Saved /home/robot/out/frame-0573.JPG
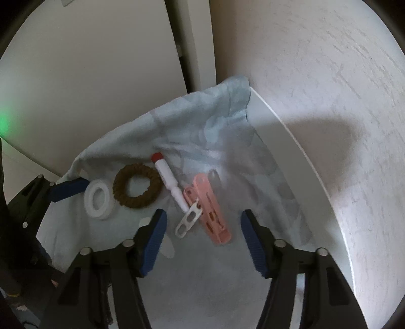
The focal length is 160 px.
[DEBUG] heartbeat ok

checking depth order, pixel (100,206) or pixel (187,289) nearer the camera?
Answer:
pixel (187,289)
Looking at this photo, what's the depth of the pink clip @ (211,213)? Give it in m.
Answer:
0.115
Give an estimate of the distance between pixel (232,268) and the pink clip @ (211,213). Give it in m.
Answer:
0.046
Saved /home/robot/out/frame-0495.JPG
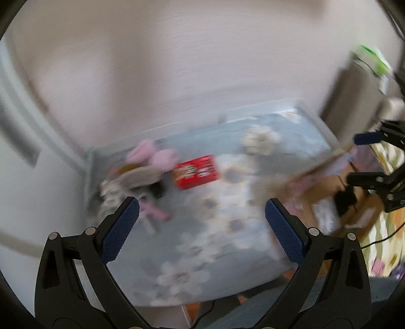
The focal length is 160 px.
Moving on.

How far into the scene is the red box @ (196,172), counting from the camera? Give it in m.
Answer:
0.363
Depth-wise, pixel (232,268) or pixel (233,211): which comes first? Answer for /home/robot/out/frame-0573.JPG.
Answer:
pixel (232,268)
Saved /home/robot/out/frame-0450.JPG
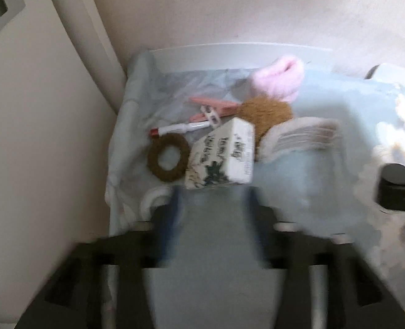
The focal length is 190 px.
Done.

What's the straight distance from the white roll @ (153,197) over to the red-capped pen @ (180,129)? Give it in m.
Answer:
0.083
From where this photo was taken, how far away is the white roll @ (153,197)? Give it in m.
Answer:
0.183
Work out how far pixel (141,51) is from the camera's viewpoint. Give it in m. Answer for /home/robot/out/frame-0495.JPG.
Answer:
0.225
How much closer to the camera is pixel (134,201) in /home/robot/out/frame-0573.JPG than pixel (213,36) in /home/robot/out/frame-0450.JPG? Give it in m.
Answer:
0.098
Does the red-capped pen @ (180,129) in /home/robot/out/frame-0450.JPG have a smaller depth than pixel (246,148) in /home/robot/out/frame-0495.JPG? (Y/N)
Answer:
Y
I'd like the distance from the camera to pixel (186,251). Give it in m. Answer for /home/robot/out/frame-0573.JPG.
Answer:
0.108
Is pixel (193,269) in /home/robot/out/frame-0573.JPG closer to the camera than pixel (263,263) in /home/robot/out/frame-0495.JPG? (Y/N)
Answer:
Y
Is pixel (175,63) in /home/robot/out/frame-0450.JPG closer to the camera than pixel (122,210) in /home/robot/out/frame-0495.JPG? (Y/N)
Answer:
N
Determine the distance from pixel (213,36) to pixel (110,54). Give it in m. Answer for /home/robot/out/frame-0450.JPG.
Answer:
0.149
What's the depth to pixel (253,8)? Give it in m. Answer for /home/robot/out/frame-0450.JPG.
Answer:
0.178
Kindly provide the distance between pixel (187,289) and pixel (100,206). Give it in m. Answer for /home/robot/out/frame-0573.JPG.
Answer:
0.113
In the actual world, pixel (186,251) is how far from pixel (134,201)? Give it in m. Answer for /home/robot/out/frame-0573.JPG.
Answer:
0.060
